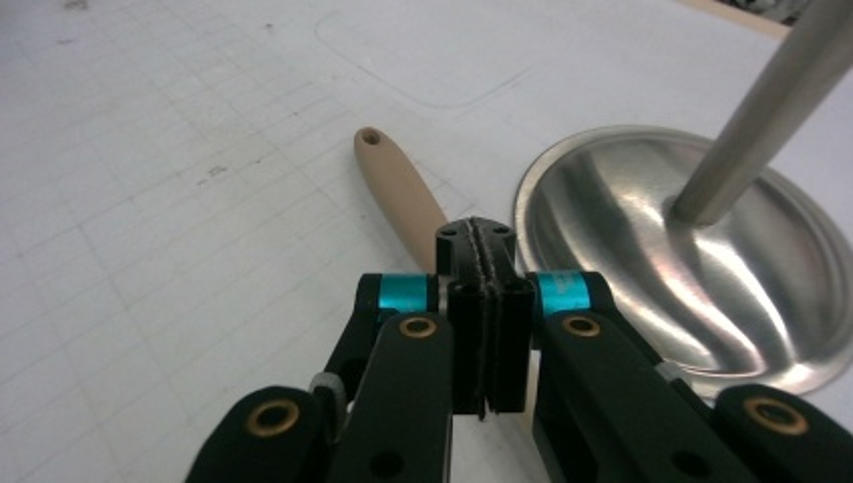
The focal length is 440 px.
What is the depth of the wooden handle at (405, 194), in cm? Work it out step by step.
Real size ≈ 2.2 cm
Endpoints: (382, 210), (422, 184)
Size in the image = sqrt((422 - 382)^2 + (210 - 184)^2) = 48 px
Distance = focal length * real size / size in the image = 440 * 2.2 / 48 = 20.2 cm
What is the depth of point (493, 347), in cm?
8.0
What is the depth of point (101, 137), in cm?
23.7
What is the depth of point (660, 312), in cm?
16.6
